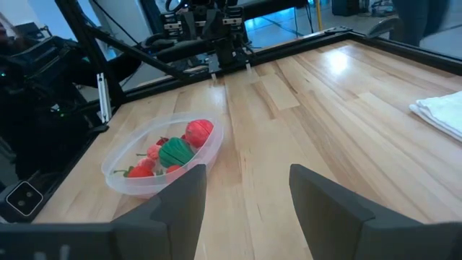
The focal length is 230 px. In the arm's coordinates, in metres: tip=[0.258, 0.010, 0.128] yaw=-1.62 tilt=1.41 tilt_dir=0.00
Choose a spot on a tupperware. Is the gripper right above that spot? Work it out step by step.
Tupperware: at (162, 153)
Going straight down, the gripper lands: below the image
Gap right in the image: about -0.135 m
Gap up in the image: about 0.186 m
Image right, in the arm's axes = (cos(yaw), sin(yaw)) = (cos(-1.62), sin(-1.62)) = (-0.049, -0.999)
Image up, in the arm's axes = (-sin(yaw), cos(yaw)) = (0.999, -0.049)
Move = gap right * image right + gap up * image up = -0.135 * (-0.049, -0.999) + 0.186 * (0.999, -0.049) = (0.192, 0.126) m
Goal = tip + move = (0.258, 0.010) + (0.192, 0.126) = (0.450, 0.136) m
Length of the move = sqrt(0.192^2 + 0.126^2) = 0.230 m
Lined up (within 0.02 m)? 0.230 >= 0.02, so no
